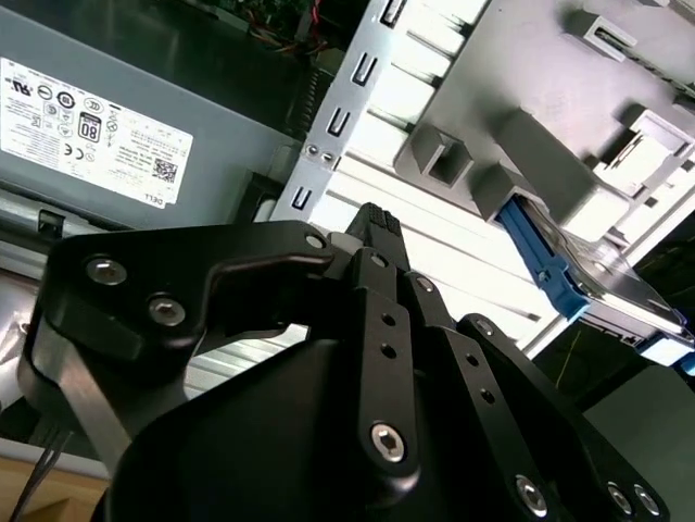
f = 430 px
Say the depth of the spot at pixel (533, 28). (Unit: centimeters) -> Approx. 29.9 cm
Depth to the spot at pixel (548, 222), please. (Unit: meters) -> Approx. 0.314 m
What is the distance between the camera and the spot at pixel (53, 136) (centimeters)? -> Approx. 18.7 cm
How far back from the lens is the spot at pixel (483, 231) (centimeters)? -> Approx. 40.6 cm
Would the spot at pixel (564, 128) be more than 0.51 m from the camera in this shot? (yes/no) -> No
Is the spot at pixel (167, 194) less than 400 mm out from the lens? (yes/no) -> Yes
